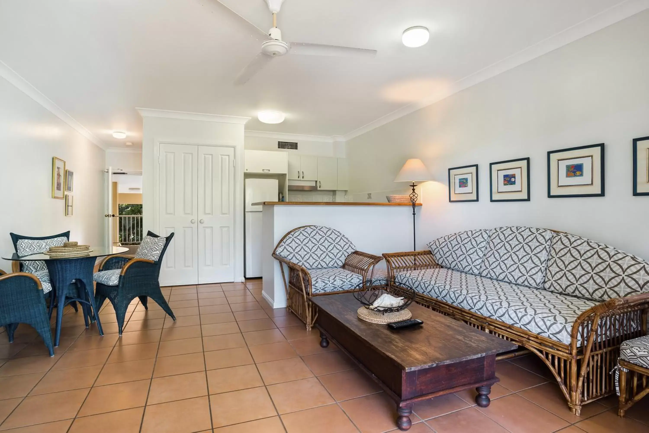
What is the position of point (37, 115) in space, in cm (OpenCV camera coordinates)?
(-333, -117, 406)

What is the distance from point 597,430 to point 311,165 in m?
5.18

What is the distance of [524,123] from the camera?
310 cm

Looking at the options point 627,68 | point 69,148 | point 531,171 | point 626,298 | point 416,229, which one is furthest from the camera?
point 69,148

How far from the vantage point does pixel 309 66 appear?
3.29 meters

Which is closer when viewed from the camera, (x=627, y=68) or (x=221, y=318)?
(x=627, y=68)

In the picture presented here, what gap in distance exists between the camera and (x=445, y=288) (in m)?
2.76

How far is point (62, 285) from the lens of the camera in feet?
9.26

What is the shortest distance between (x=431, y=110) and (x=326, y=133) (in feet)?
7.69

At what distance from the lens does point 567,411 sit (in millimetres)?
1853

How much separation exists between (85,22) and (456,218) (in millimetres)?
3705

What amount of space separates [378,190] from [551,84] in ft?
9.13

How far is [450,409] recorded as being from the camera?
1.88 m

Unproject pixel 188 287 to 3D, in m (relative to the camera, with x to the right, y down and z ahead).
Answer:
(-1.90, 0.99, 4.90)

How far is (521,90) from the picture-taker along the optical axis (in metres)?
3.12

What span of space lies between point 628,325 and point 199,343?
290cm

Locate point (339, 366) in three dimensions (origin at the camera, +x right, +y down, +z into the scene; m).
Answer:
(0.10, 1.03, 2.39)

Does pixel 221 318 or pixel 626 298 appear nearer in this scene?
pixel 626 298

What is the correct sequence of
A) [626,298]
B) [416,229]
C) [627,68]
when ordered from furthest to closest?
1. [416,229]
2. [627,68]
3. [626,298]

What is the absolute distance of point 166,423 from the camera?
1.74m

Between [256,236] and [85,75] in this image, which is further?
[256,236]

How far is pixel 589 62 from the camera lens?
2619mm

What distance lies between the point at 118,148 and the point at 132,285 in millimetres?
5585
